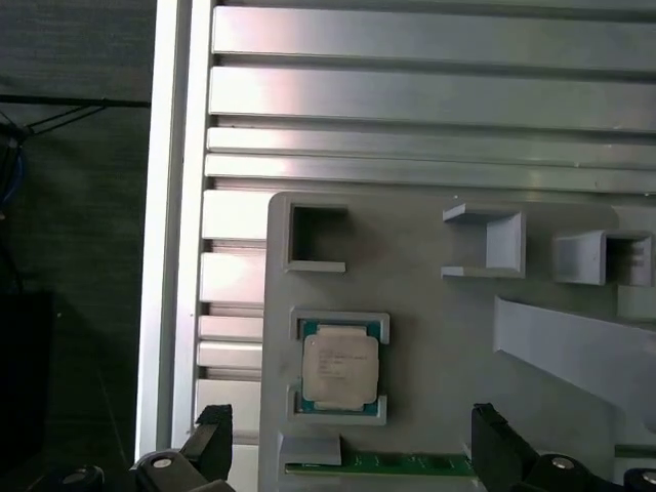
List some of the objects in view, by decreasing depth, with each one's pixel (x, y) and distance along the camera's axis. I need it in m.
- gray plastic tray: [385, 254]; 0.250 m
- green RAM module: [354, 462]; 0.231 m

